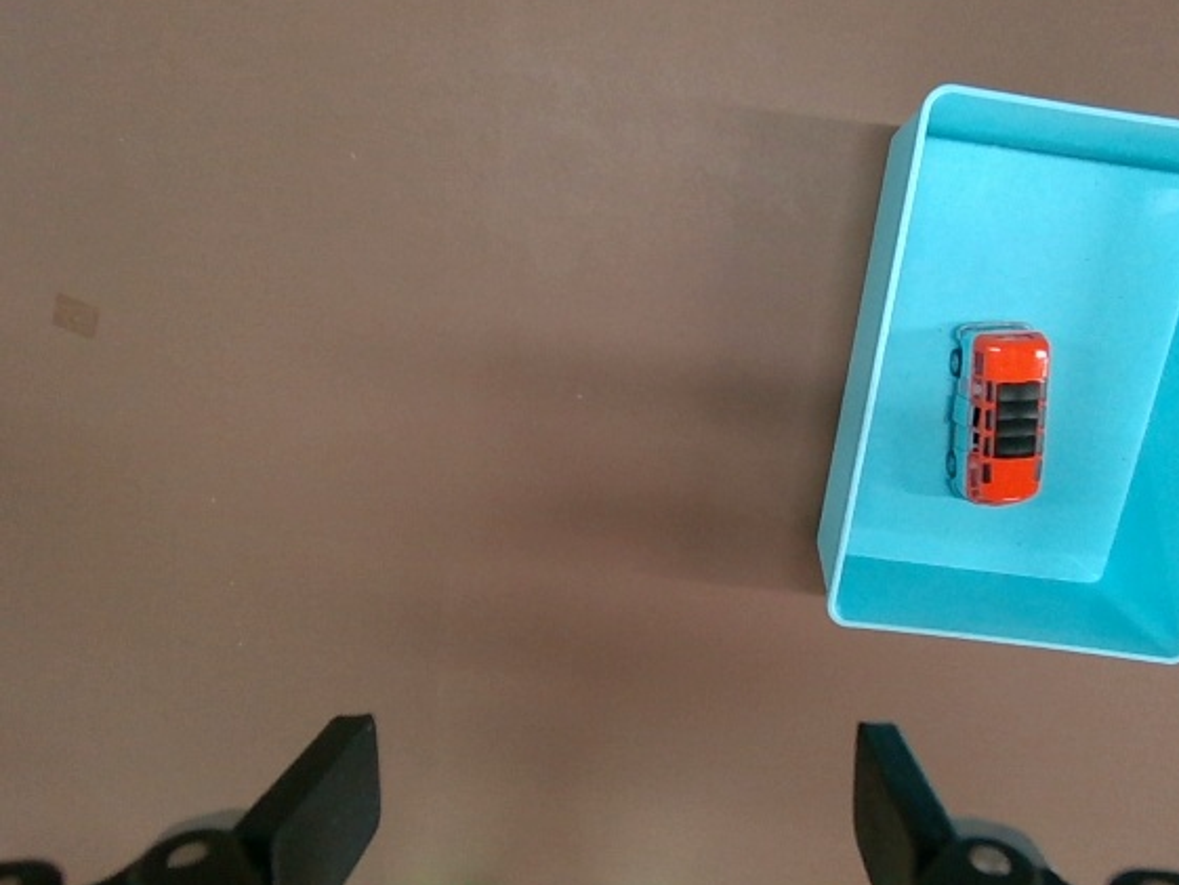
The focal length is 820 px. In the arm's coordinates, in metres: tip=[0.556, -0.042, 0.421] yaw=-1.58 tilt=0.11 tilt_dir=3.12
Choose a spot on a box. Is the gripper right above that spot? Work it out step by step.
Box: pixel (866, 423)
Going straight down, the gripper lands at: (657, 396)
Gap right in the image ≈ 0.127 m
Gap up in the image ≈ -0.003 m
Image right, in the arm's axes = (cos(yaw), sin(yaw)) = (cos(-1.58), sin(-1.58)) = (-0.009, -1.000)
Image up, in the arm's axes = (-sin(yaw), cos(yaw)) = (1.000, -0.009)
Move = gap right × image right + gap up × image up = 0.127 × (-0.009, -1.000) + (-0.003) × (1.000, -0.009) = (-0.004, -0.127) m
Target = tip + move = (0.556, -0.042) + (-0.004, -0.127) = (0.552, -0.169) m
Length of the move = √((-0.004)² + (-0.127)²) = 0.127 m
Lined up (within 0.02 m)? 0.127 ≥ 0.02, so no
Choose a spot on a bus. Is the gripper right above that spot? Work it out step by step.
Bus: pixel (1003, 413)
Going straight down, the gripper lands at: (657, 396)
Gap right in the image ≈ 0.225 m
Gap up in the image ≈ -0.004 m
Image right, in the arm's axes = (cos(yaw), sin(yaw)) = (cos(-1.58), sin(-1.58)) = (-0.009, -1.000)
Image up, in the arm's axes = (-sin(yaw), cos(yaw)) = (1.000, -0.009)
Move = gap right × image right + gap up × image up = 0.225 × (-0.009, -1.000) + (-0.004) × (1.000, -0.009) = (-0.006, -0.225) m
Target = tip + move = (0.556, -0.042) + (-0.006, -0.225) = (0.550, -0.267) m
Length of the move = √((-0.006)² + (-0.225)²) = 0.225 m
Lined up (within 0.02 m)? 0.225 ≥ 0.02, so no
